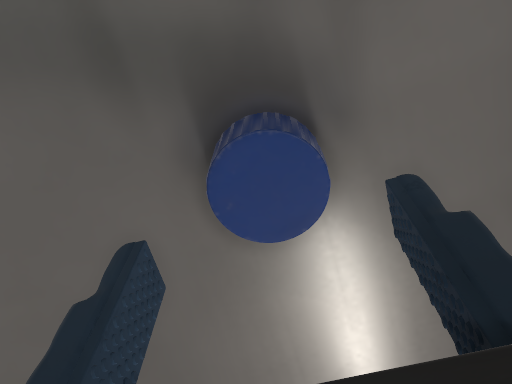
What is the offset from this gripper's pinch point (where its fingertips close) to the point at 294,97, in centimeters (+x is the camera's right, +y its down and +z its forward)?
(1.1, -5.3, 3.7)

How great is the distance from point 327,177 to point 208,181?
0.147ft

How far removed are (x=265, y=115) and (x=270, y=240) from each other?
0.05m

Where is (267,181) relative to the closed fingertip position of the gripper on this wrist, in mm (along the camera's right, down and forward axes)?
(0, -18, 24)

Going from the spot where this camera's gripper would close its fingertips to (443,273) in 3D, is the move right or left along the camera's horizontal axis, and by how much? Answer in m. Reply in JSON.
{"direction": "right", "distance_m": 0.035}

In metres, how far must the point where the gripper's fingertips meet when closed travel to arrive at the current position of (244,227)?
0.03

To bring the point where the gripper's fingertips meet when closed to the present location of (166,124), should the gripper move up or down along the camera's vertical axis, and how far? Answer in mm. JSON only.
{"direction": "up", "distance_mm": 42}

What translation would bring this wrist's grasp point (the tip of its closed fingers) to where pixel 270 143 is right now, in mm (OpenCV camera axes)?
(1, -32, 18)

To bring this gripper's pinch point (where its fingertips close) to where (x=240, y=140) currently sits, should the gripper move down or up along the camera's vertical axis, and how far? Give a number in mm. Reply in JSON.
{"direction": "up", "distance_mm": 33}

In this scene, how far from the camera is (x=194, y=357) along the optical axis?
9.60 inches

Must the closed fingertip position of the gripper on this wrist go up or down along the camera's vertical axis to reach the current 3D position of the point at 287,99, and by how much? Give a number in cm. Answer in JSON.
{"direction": "up", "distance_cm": 5.2}

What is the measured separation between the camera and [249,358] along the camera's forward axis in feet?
0.80

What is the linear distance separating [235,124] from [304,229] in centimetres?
5.0

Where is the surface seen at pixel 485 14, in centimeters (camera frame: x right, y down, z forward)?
(8.6, -6.7, 17.6)

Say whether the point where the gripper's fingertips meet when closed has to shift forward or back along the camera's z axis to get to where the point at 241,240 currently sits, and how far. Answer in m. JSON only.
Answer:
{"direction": "forward", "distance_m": 0.064}

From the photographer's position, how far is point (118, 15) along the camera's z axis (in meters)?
0.18

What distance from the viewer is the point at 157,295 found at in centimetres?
15.0

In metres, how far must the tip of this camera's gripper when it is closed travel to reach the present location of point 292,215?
0.03

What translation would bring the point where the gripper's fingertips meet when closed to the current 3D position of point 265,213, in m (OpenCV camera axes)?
(-0.001, -0.006, 0.029)

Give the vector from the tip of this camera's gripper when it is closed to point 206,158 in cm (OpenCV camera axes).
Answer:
(-2.6, -2.9, 4.8)
